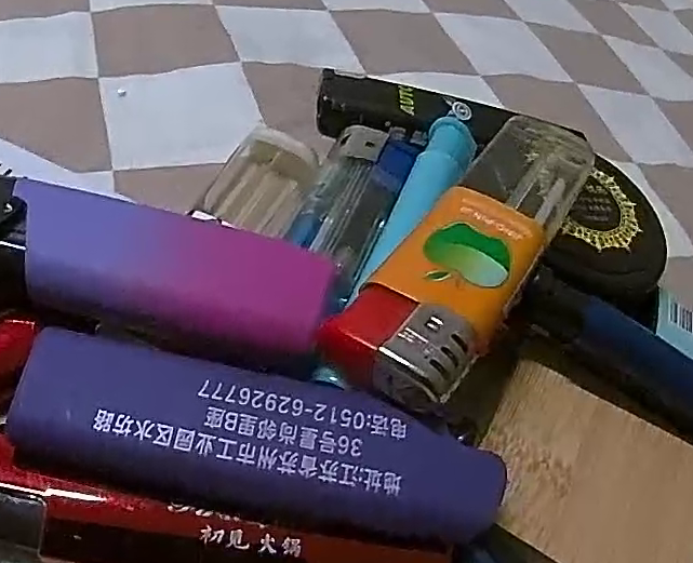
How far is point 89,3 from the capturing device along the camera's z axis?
7.53 inches

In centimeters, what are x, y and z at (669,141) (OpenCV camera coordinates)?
(11.8, -5.0, 21.6)

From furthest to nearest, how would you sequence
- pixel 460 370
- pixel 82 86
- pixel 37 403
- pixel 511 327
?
pixel 82 86, pixel 511 327, pixel 460 370, pixel 37 403

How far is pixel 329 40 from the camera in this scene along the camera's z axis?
201 mm

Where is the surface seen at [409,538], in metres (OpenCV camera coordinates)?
(0.011, 0.039, 0.099)

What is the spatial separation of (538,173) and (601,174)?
0.03 metres

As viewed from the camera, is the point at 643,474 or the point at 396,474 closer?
the point at 396,474

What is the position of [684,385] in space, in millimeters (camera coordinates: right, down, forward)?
(73, 19, 127)

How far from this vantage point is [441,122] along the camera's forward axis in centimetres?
16.4

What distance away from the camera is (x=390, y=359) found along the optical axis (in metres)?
0.10

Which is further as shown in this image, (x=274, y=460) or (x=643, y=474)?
(x=643, y=474)

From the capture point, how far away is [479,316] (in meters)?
0.11

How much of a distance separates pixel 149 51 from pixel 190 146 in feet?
0.15

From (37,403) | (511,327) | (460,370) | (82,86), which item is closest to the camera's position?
(37,403)

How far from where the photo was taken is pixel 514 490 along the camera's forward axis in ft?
0.37

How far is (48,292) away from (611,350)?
107 millimetres

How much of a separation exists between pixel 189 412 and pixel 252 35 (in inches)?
5.46

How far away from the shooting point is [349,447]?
0.320ft

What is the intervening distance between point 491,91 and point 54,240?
14.7 cm

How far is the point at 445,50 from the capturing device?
213mm

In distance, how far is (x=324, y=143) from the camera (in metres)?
0.17

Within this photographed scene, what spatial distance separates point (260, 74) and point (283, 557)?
5.24 inches

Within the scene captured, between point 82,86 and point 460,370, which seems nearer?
point 460,370
